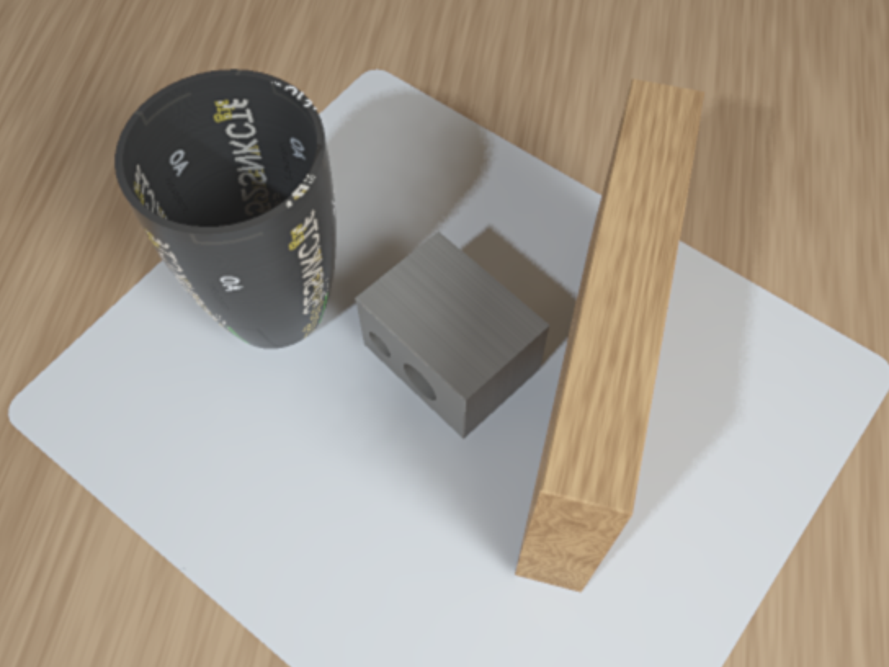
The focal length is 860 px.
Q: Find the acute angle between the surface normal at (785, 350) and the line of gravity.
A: 0°
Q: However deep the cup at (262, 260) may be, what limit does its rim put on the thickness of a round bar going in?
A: 82 millimetres
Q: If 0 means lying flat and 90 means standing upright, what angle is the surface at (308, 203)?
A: 90°
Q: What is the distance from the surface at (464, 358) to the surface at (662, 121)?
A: 136 millimetres
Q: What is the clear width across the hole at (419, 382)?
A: 24 millimetres
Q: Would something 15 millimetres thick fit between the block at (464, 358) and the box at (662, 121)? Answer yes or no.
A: No
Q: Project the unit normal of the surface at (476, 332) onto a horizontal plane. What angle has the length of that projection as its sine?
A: 0°
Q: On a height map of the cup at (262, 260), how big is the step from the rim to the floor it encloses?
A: 123 millimetres
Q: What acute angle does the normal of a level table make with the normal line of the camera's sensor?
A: 29°
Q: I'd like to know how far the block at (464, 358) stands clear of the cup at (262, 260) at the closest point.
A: 17 millimetres
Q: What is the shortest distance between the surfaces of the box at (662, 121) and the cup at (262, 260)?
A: 116 millimetres
